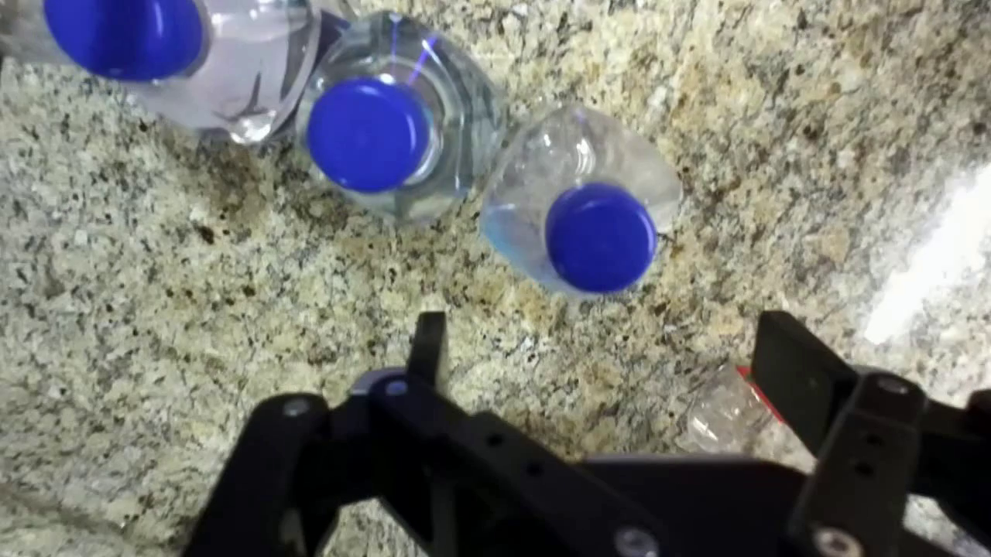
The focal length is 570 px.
Q1. Check whether the blue cap at pixel (600, 234) measures more than 72 mm from side to side. Answer yes or no.
A1. No.

